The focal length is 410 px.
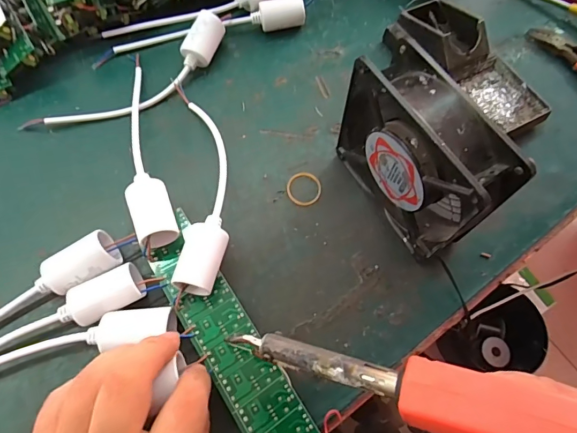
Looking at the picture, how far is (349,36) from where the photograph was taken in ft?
1.34

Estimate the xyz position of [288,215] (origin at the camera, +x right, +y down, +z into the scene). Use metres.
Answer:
(0.001, -0.002, 0.331)

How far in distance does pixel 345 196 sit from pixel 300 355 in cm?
15.1

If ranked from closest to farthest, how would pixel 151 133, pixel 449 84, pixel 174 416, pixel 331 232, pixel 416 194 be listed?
1. pixel 174 416
2. pixel 449 84
3. pixel 416 194
4. pixel 331 232
5. pixel 151 133

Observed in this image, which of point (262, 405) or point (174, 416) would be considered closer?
point (174, 416)

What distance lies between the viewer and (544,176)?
13.57 inches

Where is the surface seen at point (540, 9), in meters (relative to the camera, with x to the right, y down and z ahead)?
(0.280, -0.230, 0.419)

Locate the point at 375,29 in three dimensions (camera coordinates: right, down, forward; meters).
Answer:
(0.092, -0.198, 0.410)

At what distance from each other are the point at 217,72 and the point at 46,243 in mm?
207

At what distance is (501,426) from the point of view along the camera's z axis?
166 mm

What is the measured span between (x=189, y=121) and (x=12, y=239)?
16.4 cm

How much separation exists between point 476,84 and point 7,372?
1.452 feet

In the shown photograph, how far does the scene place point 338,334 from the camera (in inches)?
11.69

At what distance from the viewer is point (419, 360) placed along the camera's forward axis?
7.71 inches

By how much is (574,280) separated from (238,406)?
126.9 centimetres

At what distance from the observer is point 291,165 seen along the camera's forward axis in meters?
0.35

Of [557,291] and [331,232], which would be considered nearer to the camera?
[331,232]

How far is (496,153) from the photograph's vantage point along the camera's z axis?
0.750 feet

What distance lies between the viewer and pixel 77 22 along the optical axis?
382 millimetres

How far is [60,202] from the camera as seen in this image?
33.6 centimetres

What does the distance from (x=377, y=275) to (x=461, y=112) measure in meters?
0.14

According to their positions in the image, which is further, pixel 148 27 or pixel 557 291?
pixel 557 291

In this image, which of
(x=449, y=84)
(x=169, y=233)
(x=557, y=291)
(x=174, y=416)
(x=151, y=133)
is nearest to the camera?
(x=174, y=416)
